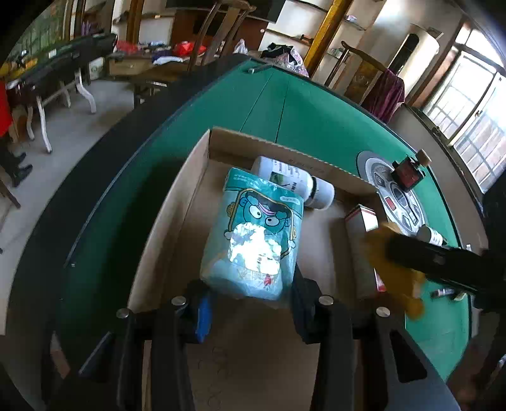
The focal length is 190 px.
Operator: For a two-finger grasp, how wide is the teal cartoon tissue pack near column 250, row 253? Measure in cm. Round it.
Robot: 5 cm
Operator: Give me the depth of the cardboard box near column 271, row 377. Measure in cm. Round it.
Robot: 10 cm
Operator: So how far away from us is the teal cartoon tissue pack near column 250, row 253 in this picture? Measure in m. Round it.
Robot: 0.09 m
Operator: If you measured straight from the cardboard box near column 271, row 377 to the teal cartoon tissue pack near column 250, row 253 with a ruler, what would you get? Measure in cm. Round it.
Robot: 10 cm
